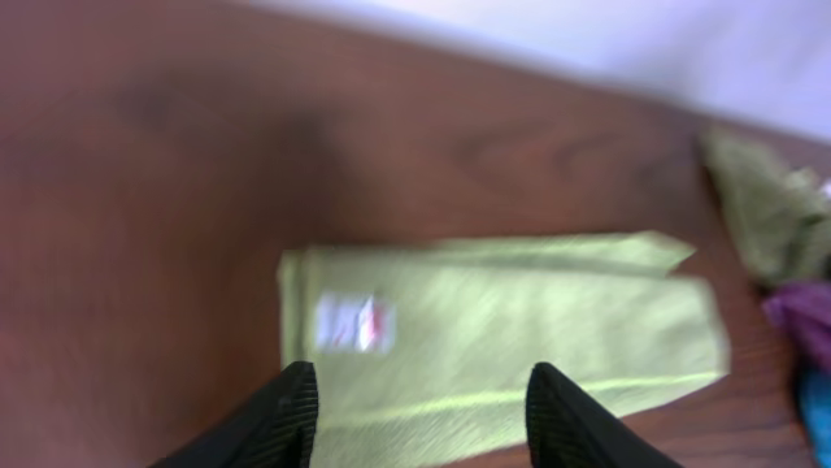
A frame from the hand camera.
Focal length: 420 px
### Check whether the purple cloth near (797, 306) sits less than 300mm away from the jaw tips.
No

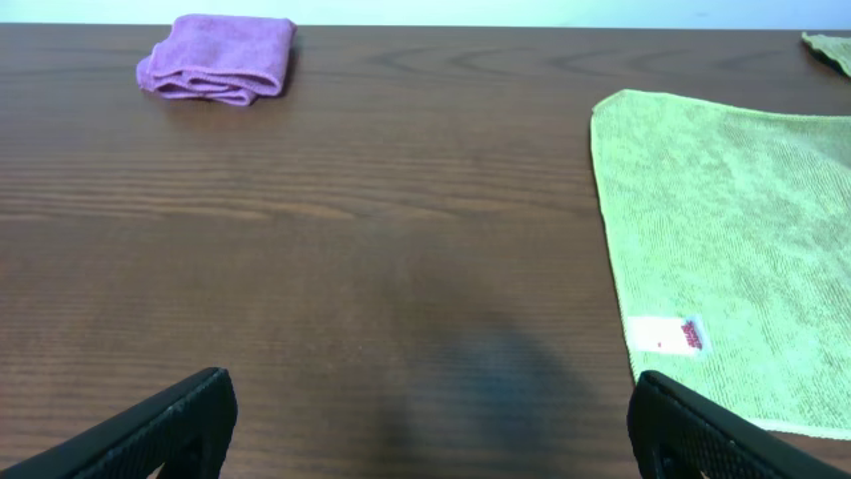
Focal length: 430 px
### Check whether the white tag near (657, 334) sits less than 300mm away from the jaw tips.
Yes

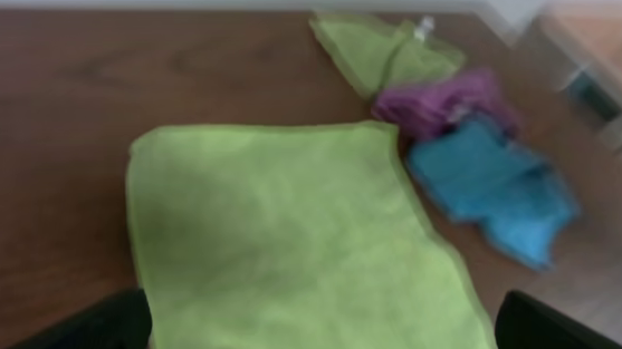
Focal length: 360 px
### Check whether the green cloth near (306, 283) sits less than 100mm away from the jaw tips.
No

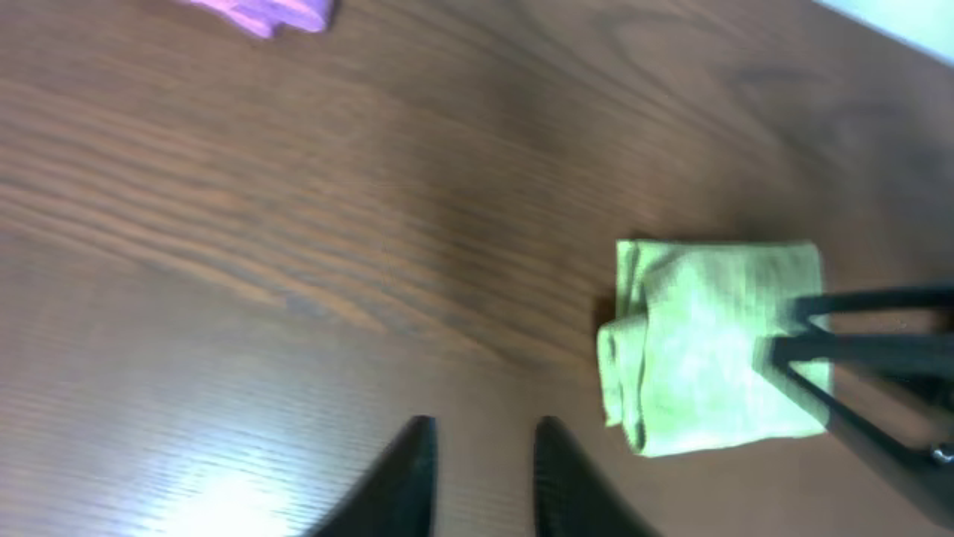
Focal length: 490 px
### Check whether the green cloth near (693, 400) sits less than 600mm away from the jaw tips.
Yes

